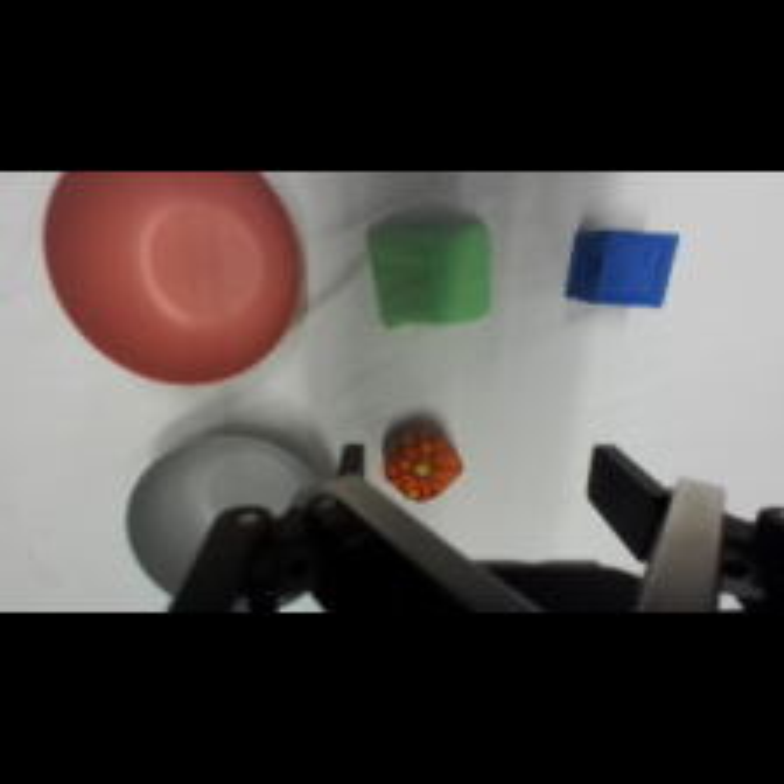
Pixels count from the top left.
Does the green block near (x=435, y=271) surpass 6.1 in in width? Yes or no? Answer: no
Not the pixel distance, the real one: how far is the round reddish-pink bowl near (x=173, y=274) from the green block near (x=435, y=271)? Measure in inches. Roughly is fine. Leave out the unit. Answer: 8
